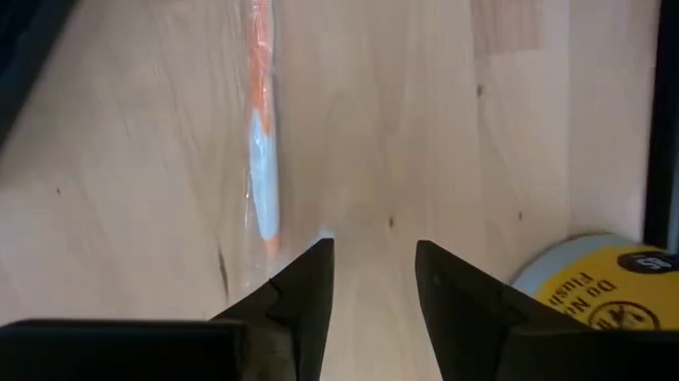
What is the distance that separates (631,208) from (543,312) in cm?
18.4

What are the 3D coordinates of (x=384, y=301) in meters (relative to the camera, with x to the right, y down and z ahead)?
(0.025, 0.062, 0.190)

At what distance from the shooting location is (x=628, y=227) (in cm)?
19.6

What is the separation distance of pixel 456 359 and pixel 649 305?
115 millimetres

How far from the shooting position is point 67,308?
0.568ft

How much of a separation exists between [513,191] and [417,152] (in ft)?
0.19

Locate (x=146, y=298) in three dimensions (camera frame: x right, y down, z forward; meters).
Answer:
(-0.099, 0.056, 0.176)

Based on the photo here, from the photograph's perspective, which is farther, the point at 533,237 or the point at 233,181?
the point at 533,237

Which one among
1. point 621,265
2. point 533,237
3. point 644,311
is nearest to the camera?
point 644,311

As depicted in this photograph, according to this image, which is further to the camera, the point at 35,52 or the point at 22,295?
the point at 22,295

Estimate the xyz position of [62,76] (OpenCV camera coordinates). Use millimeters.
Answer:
(-120, -49, 149)

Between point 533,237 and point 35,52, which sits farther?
point 533,237

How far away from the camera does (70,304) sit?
6.81 inches

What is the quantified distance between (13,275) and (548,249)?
0.28 meters

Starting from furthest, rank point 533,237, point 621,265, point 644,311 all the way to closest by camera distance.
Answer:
point 533,237 > point 621,265 > point 644,311

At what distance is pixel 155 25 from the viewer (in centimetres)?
14.8

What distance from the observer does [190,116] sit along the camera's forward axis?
0.518 ft

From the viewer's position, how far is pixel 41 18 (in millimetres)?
138

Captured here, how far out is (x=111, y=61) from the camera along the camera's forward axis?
14.9 centimetres

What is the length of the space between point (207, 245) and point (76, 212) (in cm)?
6.2

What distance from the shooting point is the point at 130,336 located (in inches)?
1.39

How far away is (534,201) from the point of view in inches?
7.31

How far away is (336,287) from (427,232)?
0.188 feet
